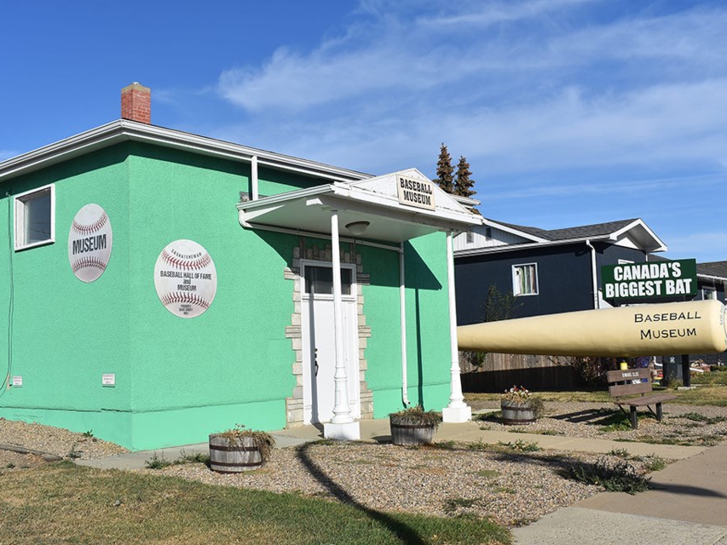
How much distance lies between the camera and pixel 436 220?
578 inches

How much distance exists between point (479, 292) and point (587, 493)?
68.3ft

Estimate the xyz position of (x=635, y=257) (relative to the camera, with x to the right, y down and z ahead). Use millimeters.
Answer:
(9929, -546, 28033)

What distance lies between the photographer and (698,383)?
24.8 m

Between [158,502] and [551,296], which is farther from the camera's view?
[551,296]

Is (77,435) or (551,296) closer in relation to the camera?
(77,435)

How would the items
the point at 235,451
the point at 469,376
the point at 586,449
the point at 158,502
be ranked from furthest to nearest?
the point at 469,376, the point at 586,449, the point at 235,451, the point at 158,502

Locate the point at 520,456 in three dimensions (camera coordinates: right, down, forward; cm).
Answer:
(209, 246, 1019)

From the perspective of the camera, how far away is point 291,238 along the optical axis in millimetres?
14063

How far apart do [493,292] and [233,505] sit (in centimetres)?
2156

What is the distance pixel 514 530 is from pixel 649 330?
10.4 metres

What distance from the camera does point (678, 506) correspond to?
727 cm

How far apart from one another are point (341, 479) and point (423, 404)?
25.7ft

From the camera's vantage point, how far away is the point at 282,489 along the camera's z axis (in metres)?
8.16

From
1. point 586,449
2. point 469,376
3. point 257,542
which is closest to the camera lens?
point 257,542

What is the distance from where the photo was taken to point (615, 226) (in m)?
26.4

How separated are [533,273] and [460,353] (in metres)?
4.03

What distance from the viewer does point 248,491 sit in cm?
792

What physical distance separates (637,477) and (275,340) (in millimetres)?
6958

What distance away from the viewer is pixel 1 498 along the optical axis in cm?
775

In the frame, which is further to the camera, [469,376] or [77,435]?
[469,376]

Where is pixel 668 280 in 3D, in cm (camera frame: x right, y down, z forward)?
(919, 24, 2313)

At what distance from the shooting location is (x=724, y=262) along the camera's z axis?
46.7 m
